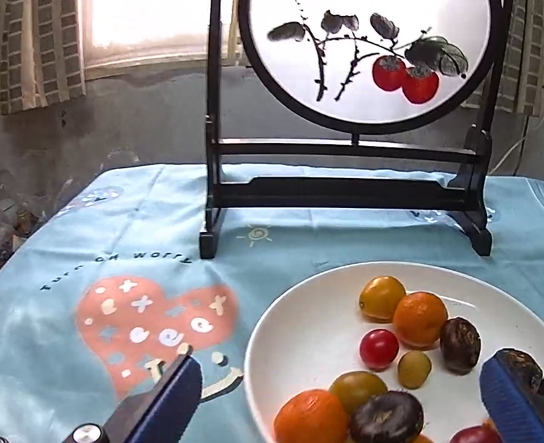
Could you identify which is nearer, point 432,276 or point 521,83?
point 432,276

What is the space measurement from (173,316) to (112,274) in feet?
0.311

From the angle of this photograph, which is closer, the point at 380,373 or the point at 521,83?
the point at 380,373

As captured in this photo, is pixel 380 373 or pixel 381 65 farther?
pixel 381 65

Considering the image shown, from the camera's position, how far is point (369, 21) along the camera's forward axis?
374mm

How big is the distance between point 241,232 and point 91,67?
87.7 cm

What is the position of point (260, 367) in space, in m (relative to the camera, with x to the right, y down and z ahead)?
(-0.011, 0.100, 0.249)

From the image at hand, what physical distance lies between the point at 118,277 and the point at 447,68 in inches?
16.65

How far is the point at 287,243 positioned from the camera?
43.3 cm

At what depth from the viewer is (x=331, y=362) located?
276mm

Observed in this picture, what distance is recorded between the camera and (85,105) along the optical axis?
103.9cm

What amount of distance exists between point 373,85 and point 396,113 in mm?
43

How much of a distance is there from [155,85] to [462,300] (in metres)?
0.995

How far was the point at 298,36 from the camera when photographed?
40.1 cm

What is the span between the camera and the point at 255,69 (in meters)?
0.428

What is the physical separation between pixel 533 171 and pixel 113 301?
127.6 centimetres

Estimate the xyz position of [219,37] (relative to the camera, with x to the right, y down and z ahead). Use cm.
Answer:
(-6.5, -20.4, 38.5)

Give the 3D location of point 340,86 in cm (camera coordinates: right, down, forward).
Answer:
(7.5, -15.9, 41.7)

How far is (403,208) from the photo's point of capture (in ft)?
1.566

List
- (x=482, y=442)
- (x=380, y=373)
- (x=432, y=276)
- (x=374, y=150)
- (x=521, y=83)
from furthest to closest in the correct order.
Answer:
1. (x=521, y=83)
2. (x=374, y=150)
3. (x=432, y=276)
4. (x=380, y=373)
5. (x=482, y=442)

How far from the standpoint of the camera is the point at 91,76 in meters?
0.992

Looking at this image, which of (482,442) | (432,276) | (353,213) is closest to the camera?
(482,442)

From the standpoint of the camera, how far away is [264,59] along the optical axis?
1.387ft
